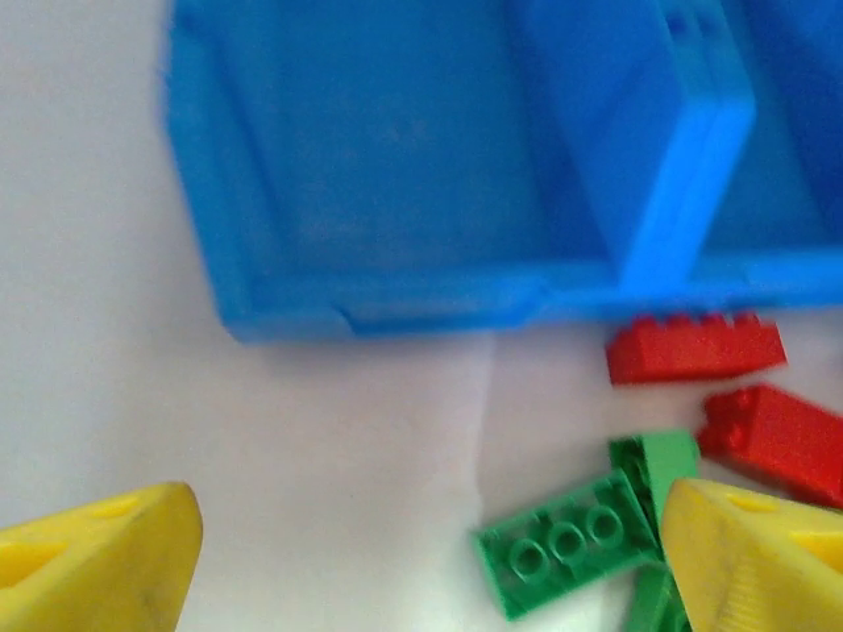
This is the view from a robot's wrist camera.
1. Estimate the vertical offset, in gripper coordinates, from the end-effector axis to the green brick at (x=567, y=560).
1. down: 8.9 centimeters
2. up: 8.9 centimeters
1
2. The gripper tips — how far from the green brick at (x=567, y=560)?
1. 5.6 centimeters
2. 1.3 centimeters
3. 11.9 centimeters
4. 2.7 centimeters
3
